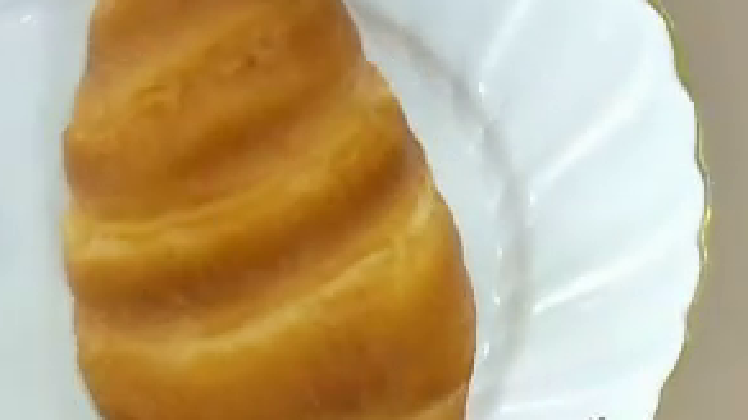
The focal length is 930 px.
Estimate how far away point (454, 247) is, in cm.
15.2
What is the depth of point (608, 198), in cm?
17.8
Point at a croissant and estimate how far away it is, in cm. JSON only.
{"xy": [275, 313], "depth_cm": 13.7}
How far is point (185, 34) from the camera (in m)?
0.13
